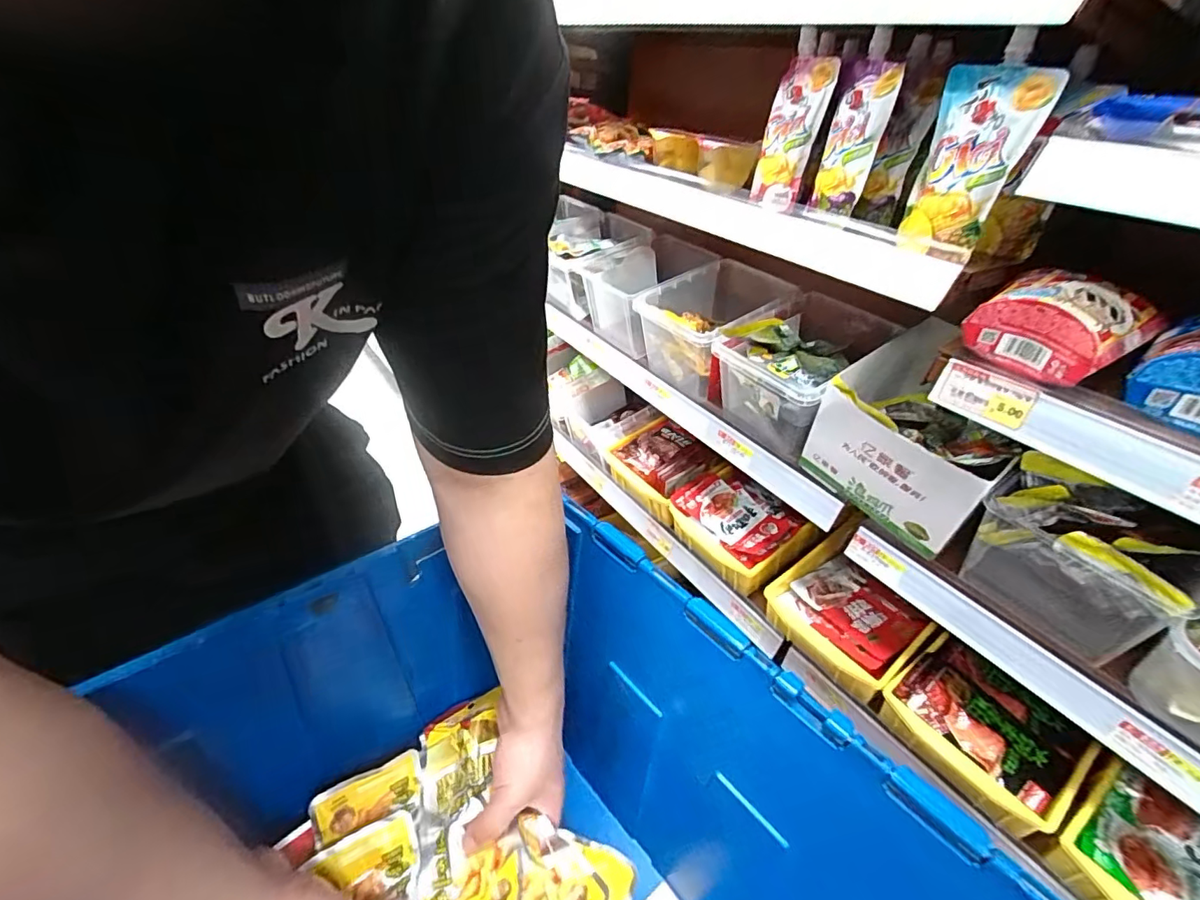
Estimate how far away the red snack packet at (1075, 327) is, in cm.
45.0
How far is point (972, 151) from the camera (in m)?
0.459
